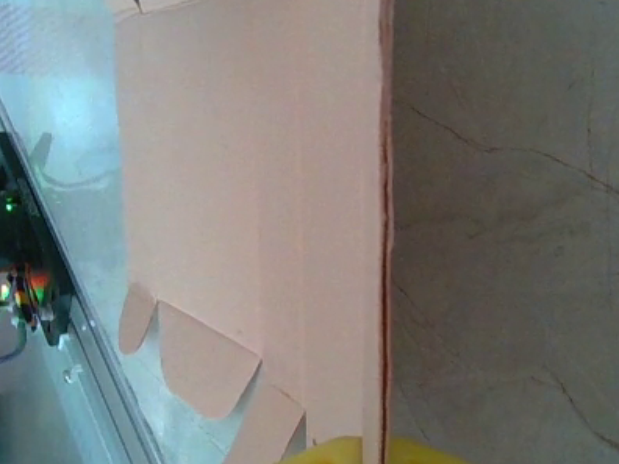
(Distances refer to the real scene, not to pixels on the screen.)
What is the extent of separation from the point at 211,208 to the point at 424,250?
107 mm

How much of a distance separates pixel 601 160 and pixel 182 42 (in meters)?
0.18

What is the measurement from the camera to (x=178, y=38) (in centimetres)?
25.9

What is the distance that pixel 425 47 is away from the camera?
0.16m

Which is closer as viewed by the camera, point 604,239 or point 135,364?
point 604,239

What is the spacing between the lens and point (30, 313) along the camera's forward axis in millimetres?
509

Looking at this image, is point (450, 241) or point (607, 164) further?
point (450, 241)

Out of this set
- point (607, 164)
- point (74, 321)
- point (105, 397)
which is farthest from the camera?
point (74, 321)

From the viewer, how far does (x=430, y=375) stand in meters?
0.17

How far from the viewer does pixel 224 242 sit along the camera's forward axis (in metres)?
0.24

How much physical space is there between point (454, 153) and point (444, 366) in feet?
0.19

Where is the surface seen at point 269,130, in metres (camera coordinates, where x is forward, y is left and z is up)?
(0.206, 0.013, 0.034)

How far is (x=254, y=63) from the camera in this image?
0.692ft

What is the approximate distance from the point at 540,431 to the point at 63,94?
1.221 ft

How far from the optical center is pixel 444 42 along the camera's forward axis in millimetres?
154

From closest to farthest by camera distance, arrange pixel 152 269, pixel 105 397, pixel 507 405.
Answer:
pixel 507 405, pixel 152 269, pixel 105 397

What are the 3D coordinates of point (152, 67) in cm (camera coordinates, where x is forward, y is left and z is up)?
(28.7, 7.1, 7.5)

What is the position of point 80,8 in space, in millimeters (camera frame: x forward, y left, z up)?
(366, 131, 129)

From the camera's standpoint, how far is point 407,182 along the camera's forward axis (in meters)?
0.17

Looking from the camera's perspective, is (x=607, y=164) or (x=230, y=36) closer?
(x=607, y=164)

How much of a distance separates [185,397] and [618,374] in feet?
0.66

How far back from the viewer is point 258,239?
21.9 cm

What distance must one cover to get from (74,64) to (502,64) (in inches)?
12.50
